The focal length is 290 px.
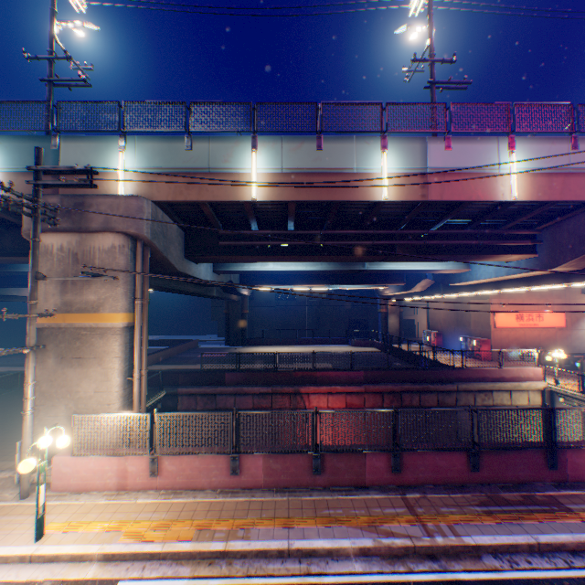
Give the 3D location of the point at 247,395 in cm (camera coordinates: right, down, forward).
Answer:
(-293, 666, 1894)

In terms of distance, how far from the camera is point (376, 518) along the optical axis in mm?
7227

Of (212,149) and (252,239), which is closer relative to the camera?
(212,149)

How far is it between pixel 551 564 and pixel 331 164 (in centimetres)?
1247

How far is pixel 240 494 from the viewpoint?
26.8 feet

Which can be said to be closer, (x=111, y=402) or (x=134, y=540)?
(x=134, y=540)

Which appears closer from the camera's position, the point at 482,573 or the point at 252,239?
the point at 482,573

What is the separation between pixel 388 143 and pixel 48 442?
1412 cm

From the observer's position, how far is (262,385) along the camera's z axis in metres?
19.1

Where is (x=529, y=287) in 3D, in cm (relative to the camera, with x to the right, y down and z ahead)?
(1415, -30, 1745)

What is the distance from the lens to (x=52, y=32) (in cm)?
1201

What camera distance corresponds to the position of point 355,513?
24.4 ft

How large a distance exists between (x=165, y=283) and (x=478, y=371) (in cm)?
2038

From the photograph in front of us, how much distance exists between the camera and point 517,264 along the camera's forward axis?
52.4 ft

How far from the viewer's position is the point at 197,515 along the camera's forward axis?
7375mm

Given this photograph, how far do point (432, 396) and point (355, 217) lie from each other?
43.5 ft

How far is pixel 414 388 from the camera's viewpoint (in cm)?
1898

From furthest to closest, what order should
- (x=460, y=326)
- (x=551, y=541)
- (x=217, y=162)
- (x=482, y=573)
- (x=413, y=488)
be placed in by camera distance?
1. (x=460, y=326)
2. (x=217, y=162)
3. (x=413, y=488)
4. (x=551, y=541)
5. (x=482, y=573)

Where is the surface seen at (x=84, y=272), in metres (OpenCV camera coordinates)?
(-5.77, -0.54, 8.11)

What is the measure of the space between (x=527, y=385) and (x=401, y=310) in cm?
2255

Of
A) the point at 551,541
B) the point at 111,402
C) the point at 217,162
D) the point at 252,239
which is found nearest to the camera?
the point at 551,541

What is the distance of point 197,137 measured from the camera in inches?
443

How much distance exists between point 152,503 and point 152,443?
41.6ft
